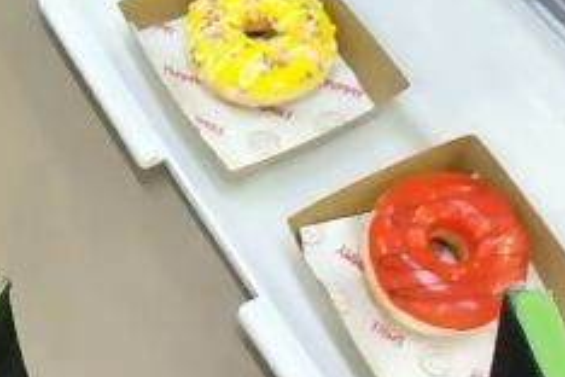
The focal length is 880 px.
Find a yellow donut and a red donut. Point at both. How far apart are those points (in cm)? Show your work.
Yellow donut: at (257, 32), depth ≈ 54.8 cm
Red donut: at (445, 233), depth ≈ 46.0 cm
Gap across the image ≈ 15.0 cm
Depth gap = 54.8 - 46.0 = 8.8 cm
Distance = √(gap across the image² + depth gap²) = √(15.0² + 8.8²) = 17.4 cm
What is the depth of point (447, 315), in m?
0.434
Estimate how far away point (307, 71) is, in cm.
52.3
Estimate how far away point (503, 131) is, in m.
0.539
